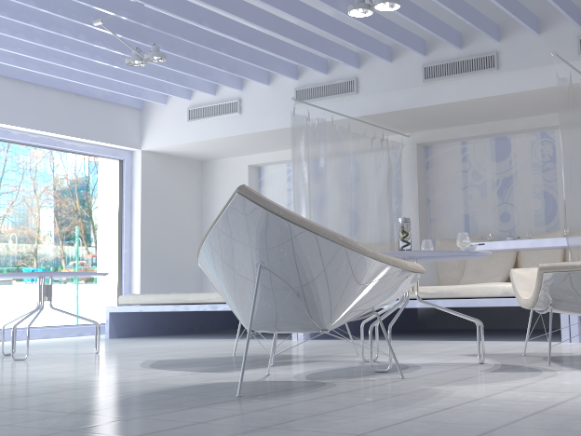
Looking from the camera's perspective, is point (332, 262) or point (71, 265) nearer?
point (332, 262)

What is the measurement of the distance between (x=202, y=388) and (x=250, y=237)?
0.65 meters

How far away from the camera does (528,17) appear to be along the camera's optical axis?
21.2 ft

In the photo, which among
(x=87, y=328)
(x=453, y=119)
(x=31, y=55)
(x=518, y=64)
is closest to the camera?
(x=518, y=64)

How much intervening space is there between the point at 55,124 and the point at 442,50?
389 centimetres

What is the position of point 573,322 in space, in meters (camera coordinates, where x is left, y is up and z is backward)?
(-1.87, -0.70, -5.36)

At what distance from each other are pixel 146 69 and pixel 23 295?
143 inches

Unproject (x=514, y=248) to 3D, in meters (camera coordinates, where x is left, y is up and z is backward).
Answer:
(-1.78, -0.24, -6.45)

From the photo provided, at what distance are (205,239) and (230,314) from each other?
6153 millimetres

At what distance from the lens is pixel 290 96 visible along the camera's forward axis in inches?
320

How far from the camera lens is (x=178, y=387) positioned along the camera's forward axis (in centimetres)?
335

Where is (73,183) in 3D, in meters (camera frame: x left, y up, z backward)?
(2.75, 0.45, -10.76)

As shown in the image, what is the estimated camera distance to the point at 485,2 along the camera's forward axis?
22.9ft

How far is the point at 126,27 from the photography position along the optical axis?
677 cm

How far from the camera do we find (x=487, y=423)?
2.16 meters

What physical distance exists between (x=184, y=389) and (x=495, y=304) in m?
3.05

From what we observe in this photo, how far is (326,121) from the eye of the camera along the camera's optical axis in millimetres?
7202

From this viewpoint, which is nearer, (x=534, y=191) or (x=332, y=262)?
(x=332, y=262)

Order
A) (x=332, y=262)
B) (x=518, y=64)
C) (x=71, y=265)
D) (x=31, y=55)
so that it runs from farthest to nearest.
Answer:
1. (x=71, y=265)
2. (x=31, y=55)
3. (x=518, y=64)
4. (x=332, y=262)

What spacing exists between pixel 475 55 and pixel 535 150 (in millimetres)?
1397

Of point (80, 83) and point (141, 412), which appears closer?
point (141, 412)

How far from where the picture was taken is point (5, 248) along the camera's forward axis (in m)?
9.91

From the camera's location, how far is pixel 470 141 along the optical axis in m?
8.26
